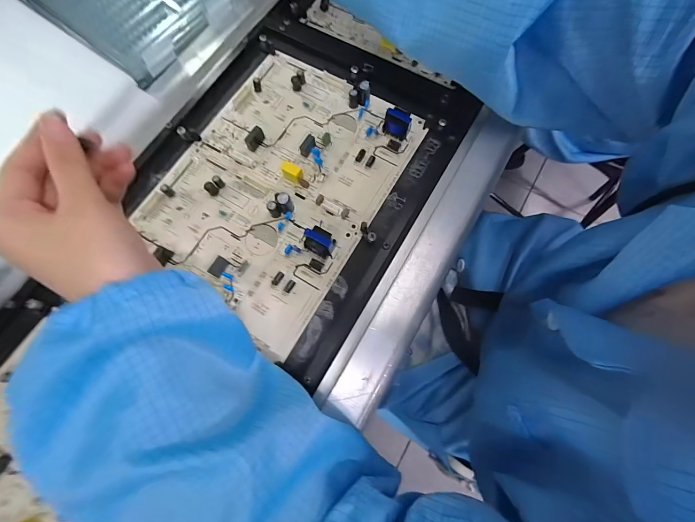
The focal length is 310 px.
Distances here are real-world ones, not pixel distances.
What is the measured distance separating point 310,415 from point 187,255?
18.4cm

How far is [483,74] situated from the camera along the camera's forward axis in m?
0.242

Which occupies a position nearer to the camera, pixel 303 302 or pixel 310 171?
pixel 303 302

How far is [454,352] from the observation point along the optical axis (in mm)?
387

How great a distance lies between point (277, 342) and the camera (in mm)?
261

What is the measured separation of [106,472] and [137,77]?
1.150ft

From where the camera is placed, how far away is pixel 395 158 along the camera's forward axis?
12.14 inches

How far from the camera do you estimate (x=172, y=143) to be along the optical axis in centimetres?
31.1

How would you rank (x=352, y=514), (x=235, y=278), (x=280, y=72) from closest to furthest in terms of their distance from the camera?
(x=352, y=514)
(x=235, y=278)
(x=280, y=72)

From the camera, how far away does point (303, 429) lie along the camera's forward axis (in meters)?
0.182

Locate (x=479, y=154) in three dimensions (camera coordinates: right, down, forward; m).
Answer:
(0.132, -0.106, 0.305)

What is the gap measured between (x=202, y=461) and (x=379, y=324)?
15.2 cm

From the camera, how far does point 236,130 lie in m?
0.321

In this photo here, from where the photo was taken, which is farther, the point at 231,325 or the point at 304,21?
the point at 304,21

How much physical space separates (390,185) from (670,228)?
19.7cm

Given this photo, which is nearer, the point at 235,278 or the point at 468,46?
the point at 468,46

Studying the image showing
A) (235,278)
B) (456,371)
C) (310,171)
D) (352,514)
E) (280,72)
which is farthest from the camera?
(456,371)

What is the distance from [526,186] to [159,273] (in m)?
1.227

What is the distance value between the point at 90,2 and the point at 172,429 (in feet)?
1.393

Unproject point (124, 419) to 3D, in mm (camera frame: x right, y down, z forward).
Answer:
(-104, 74, 143)

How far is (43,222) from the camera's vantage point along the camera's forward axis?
0.165 meters

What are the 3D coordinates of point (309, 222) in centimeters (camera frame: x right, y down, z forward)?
(-3.6, -3.7, 29.1)

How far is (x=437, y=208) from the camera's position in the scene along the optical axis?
0.947 feet
